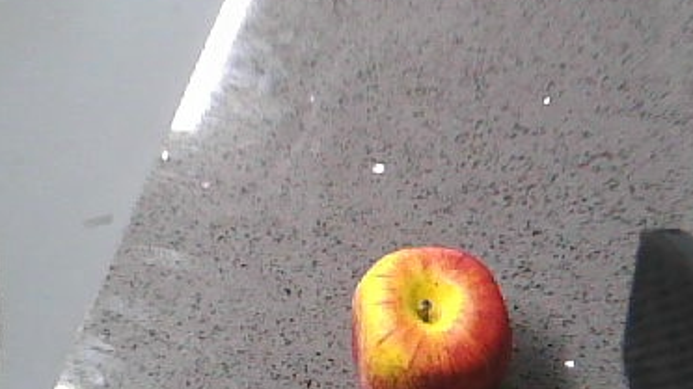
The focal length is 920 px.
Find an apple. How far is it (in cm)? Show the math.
Position in the image: (431, 334)
Opposite edges: (353, 336), (511, 336)
Size in the image = 511 - 353 = 158 px
Physical size ≈ 6.6 cm
Depth = focal length · physical size / size in the image = 920 · 6.6 / 158 = 38.4 cm
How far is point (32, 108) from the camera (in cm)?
175.3
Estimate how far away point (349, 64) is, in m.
0.58
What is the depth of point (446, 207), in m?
0.50
